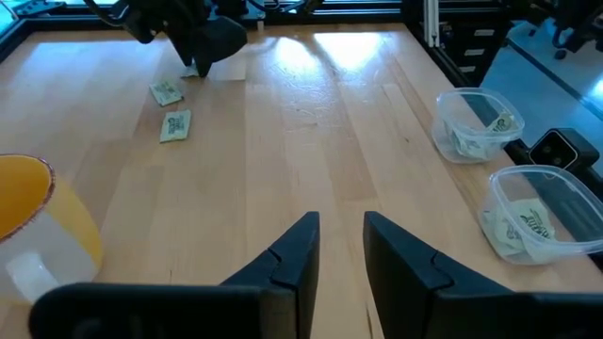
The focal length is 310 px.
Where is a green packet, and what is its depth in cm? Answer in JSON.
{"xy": [176, 121], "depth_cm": 40.3}
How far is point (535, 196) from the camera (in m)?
0.343
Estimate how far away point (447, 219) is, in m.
0.317
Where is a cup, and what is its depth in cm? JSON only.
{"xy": [51, 248], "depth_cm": 20.0}
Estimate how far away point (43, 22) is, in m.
0.549
